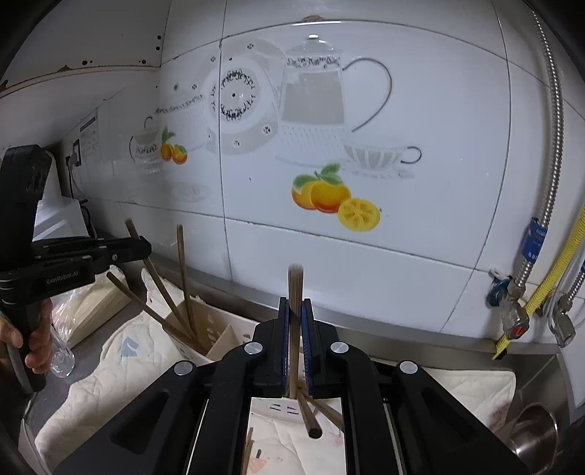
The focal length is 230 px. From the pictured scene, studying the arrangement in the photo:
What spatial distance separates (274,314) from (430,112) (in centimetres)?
31.4

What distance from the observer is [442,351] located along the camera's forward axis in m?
0.237

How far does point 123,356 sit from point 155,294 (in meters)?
0.152

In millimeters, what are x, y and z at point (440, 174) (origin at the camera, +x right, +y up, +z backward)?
(144, 72, -176)

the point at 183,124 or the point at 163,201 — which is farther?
the point at 163,201

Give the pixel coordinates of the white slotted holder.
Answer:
(219, 338)

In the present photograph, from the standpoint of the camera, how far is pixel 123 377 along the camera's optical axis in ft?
0.850

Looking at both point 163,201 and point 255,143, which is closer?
point 255,143

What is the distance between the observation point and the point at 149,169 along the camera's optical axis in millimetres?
313

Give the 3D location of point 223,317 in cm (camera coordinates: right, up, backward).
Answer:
(-8.3, -8.4, -25.5)

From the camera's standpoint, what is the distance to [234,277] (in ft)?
1.142

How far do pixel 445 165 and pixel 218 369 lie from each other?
0.235 m

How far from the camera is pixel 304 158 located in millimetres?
222

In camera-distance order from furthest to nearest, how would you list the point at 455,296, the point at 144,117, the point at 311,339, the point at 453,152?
the point at 144,117 > the point at 455,296 > the point at 453,152 > the point at 311,339

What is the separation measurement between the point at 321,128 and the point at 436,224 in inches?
6.06

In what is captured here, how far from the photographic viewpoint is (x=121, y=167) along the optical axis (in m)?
0.342

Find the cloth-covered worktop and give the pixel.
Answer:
(102, 380)

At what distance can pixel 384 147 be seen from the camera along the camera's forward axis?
18.7 cm

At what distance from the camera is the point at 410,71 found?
5.48 inches
